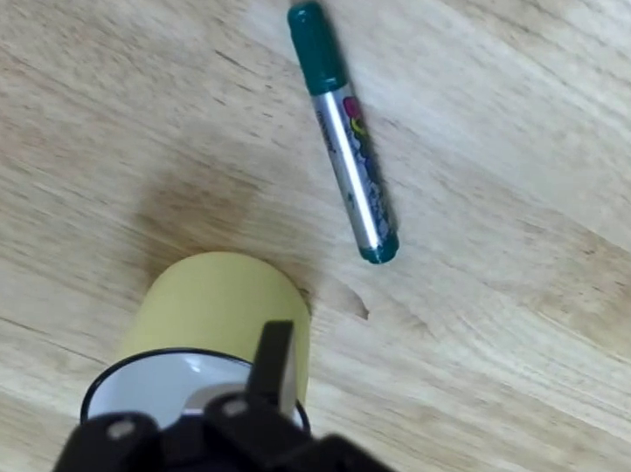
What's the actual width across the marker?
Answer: 0.7 inches.
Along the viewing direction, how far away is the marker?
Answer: 10.6 inches.
